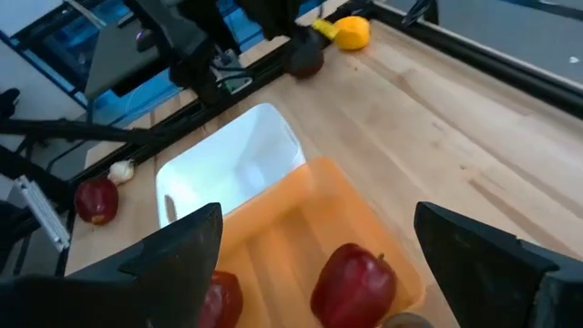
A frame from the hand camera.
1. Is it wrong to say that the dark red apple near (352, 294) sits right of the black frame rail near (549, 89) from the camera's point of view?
Yes.
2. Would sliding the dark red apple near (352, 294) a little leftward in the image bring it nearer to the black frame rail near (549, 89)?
No.
